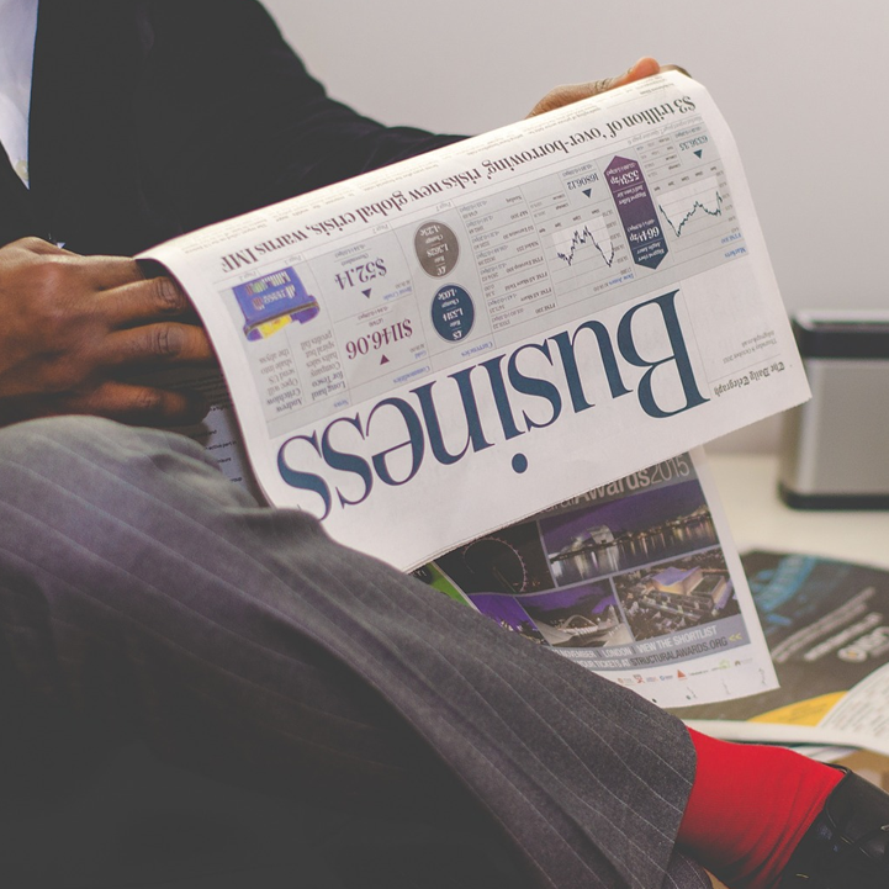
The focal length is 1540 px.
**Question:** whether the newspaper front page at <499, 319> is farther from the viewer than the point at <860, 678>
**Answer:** no

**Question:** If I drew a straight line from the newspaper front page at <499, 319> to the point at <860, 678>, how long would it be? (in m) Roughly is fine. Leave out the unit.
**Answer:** 0.48

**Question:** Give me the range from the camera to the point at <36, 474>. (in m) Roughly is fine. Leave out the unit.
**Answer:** 0.89

